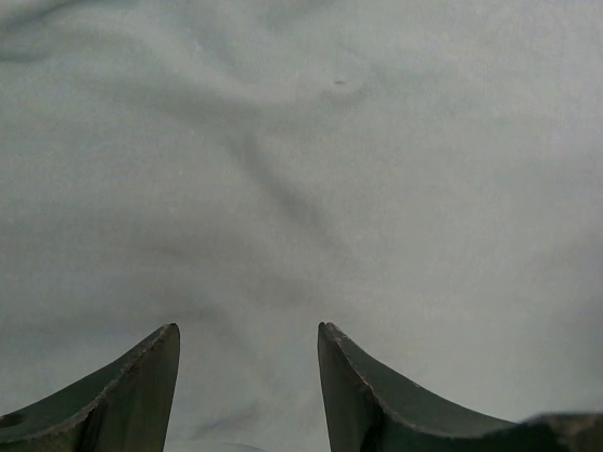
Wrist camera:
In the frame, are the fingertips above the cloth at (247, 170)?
No.
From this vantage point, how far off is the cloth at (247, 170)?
Roughly 219 mm from the viewpoint.
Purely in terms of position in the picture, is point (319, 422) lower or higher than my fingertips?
In the picture, point (319, 422) appears lower than the fingertips.
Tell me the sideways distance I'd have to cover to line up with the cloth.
My estimate is 4 mm to the left.
